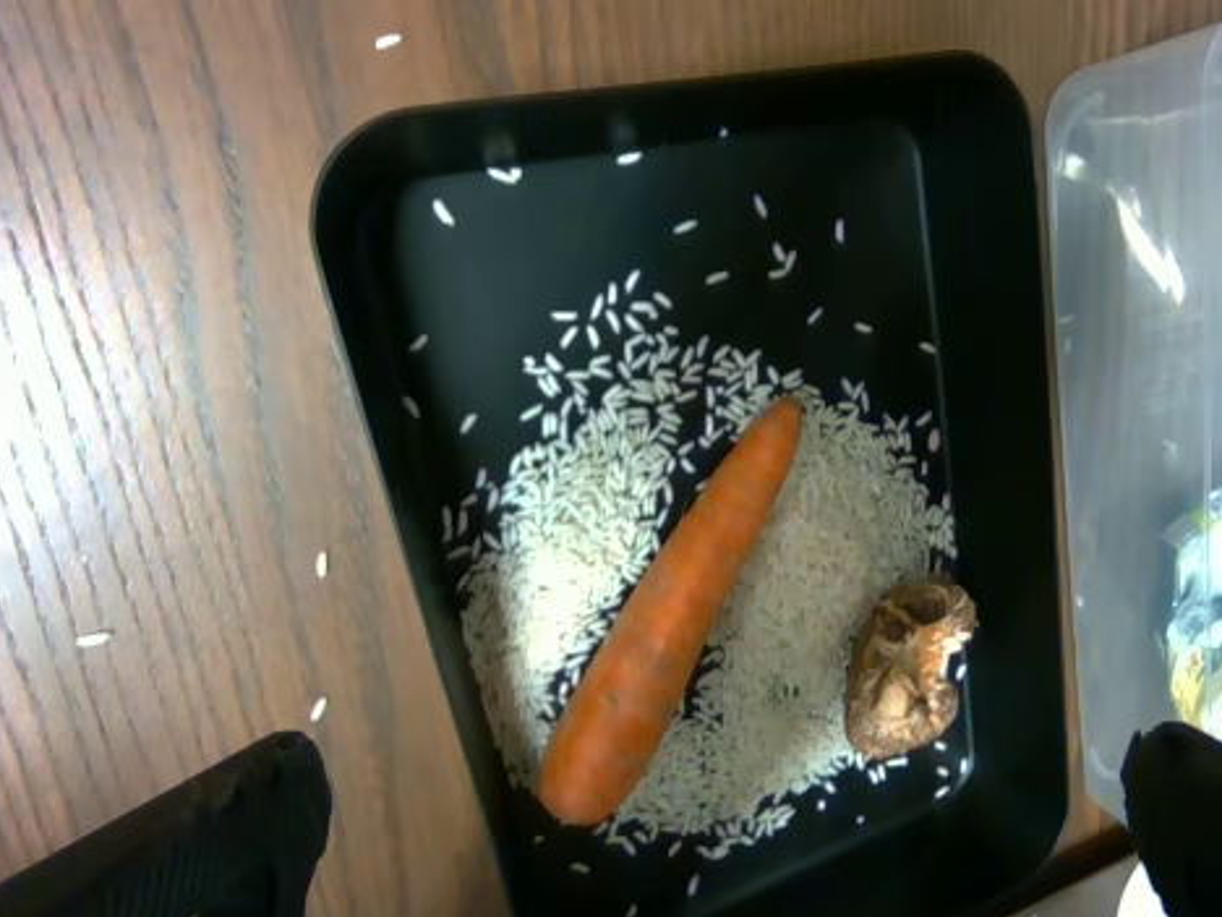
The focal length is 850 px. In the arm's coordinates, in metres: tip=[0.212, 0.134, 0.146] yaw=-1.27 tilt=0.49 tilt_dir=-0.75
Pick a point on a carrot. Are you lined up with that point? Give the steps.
Carrot: at (627, 696)
Spot straight below the gripper: (489, 485)
Error right in the picture ≈ 0.030 m
Error up in the picture ≈ -0.056 m
Picture right, in the arm's axes = (cos(yaw), sin(yaw)) = (cos(-1.27), sin(-1.27)) = (0.296, -0.955)
Picture up, in the arm's axes = (-sin(yaw), cos(yaw)) = (0.955, 0.296)
Move = error right × picture right + error up × picture up = 0.030 × (0.296, -0.955) + (-0.056) × (0.955, 0.296) = (-0.045, -0.045) m
Goal = tip + move = (0.212, 0.134) + (-0.045, -0.045) = (0.167, 0.089) m
Length of the move = √((-0.045)² + (-0.045)²) = 0.064 m
Lined up (within 0.02 m)? 0.064 ≥ 0.02, so no
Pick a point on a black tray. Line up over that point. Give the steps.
Black tray: at (883, 144)
Spot straight below the gripper: (489, 485)
Error right in the picture ≈ 0.122 m
Error up in the picture ≈ 0.096 m
Picture right, in the arm's axes = (cos(yaw), sin(yaw)) = (cos(-1.27), sin(-1.27)) = (0.296, -0.955)
Picture up, in the arm's axes = (-sin(yaw), cos(yaw)) = (0.955, 0.296)
Move = error right × picture right + error up × picture up = 0.122 × (0.296, -0.955) + 0.096 × (0.955, 0.296) = (0.128, -0.088) m
Goal = tip + move = (0.212, 0.134) + (0.128, -0.088) = (0.340, 0.046) m
Length of the move = √(0.128² + (-0.088)²) = 0.155 m
Already lined up (within 0.02 m)? 0.155 ≥ 0.02, so no
